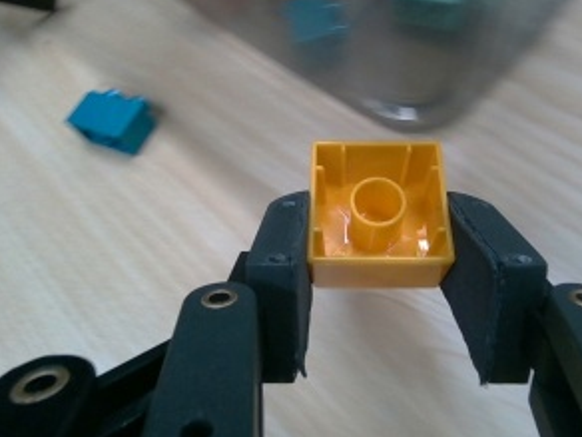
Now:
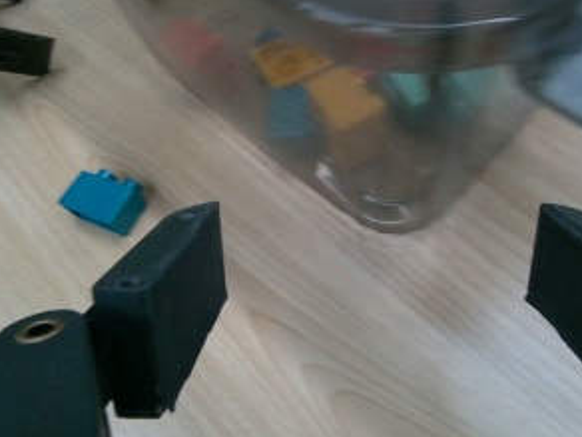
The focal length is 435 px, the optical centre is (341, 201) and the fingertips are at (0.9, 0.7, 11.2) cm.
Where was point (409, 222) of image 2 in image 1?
[431, 122]
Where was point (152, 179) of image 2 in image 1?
[161, 101]
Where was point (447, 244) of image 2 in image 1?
[473, 143]
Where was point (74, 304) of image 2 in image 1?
[82, 221]
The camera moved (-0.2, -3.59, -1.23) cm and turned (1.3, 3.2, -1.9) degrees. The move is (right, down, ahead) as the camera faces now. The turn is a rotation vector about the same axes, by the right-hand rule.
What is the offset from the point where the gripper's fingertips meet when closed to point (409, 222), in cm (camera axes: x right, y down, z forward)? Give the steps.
Match in image 1: (431, 122)
Lens distortion: small
Without the rotation = (431, 122) rotated by (-1.3, -3.2, 1.9) degrees = (408, 135)
Parallax in y = 135 − 222 = -87 px
Pixels from centre = 135 − 201 = -66 px
Depth = (focal length × move down − pixels from centre × move ahead) / parallax = (435 × (-3.59) − (-66) × (-1.23)) / (-87) = (-1561.65 − 81.18) / (-87) = -1642.83 / (-87) = 18.9 cm
Right of the camera = (x − centre x) × depth / focal length = (409 − 341) × 18.9 / 435 = 3.0 cm
Down from the camera = (y − centre y) × depth / focal length = (222 − 201) × 18.9 / 435 = 0.9 cm
From the fingertips = (right, down, depth) − fingertips = (3.0, 0.9, 18.9) − (0.9, 0.7, 11.2) = (2.1, 0.2, 7.7) cm
Would the fingertips close on that exact spot? no
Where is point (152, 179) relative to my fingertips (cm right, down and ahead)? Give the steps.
Match in image 1: (161, 101)
Lens distortion: small
Without the rotation = (161, 101) rotated by (-1.3, -3.2, 1.9) degrees = (136, 103)
Parallax in y = 103 − 179 = -76 px
Pixels from centre = 103 − 201 = -98 px
Depth = (focal length × move down − pixels from centre × move ahead) / parallax = (435 × (-3.59) − (-98) × (-1.23)) / (-76) = (-1561.65 − 120.54) / (-76) = -1682.19 / (-76) = 22.1 cm
Right of the camera = (x − centre x) × depth / focal length = (152 − 341) × 22.1 / 435 = -9.6 cm
Down from the camera = (y − centre y) × depth / focal length = (179 − 201) × 22.1 / 435 = -1.1 cm
From the fingertips = (right, down, depth) − fingertips = (-9.6, -1.1, 22.1) − (0.9, 0.7, 11.2) = (-10.5, -1.8, 10.9) cm
Would the fingertips close on that exact spot? no
